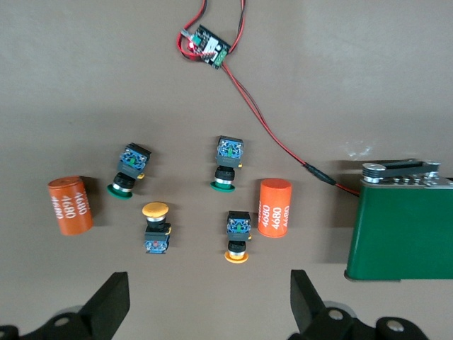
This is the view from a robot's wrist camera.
Tell me whether the orange cylinder at (66, 190) is left or right of the end effector. Answer in a sentence.
=> With respect to the fingers, the orange cylinder at (66, 190) is located on the left.
I need to know whether the small circuit board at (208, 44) is less than 8 inches from the hand's fingertips. Write 1 for yes and 0 for no.
=> 0
In the image seen by the wrist camera, must the arm shift upward or downward to aim at the orange cylinder at (66, 190)? Answer in a sentence.
=> In the wrist camera frame, the gripper points at the orange cylinder at (66, 190) by going up.
How far does the arm still need to advance before the fingertips are even with the orange cylinder at (66, 190), in inches? Answer in a sentence.
=> The approach-axis offset between the TCP and the orange cylinder at (66, 190) is 9.0 inches.
